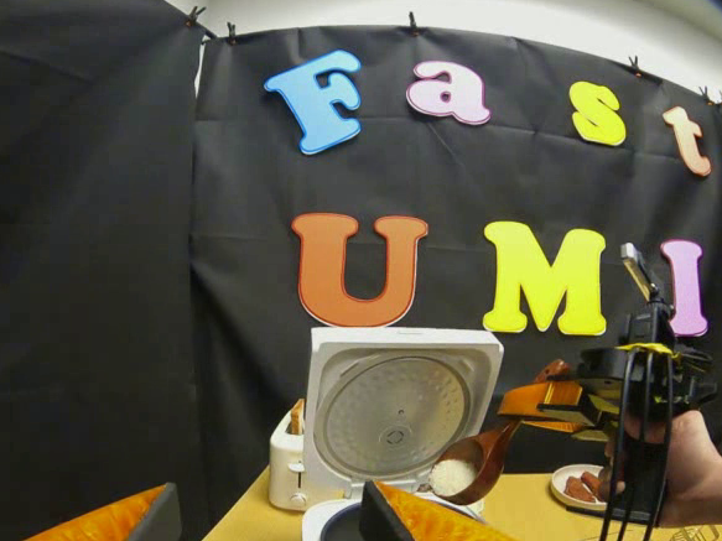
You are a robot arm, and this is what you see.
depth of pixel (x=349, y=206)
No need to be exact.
95 centimeters
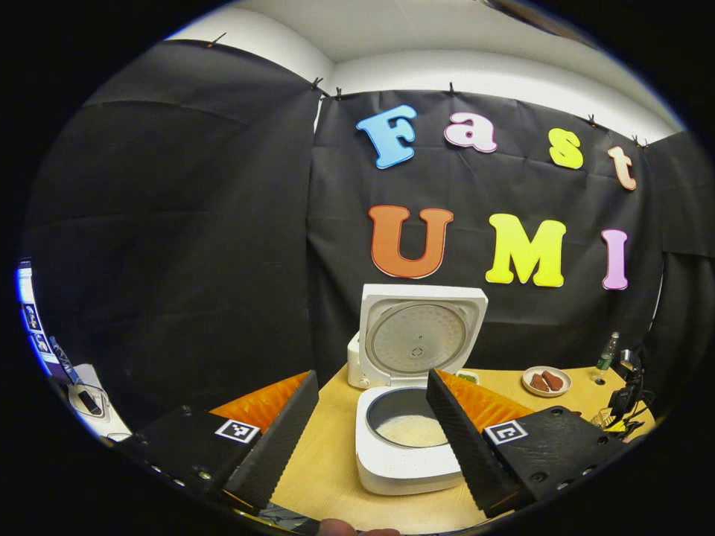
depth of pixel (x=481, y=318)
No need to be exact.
39 centimeters
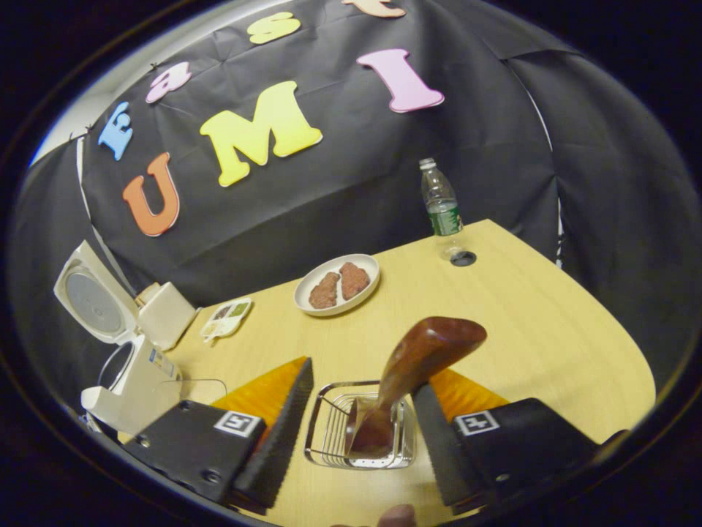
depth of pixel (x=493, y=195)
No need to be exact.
58 centimeters
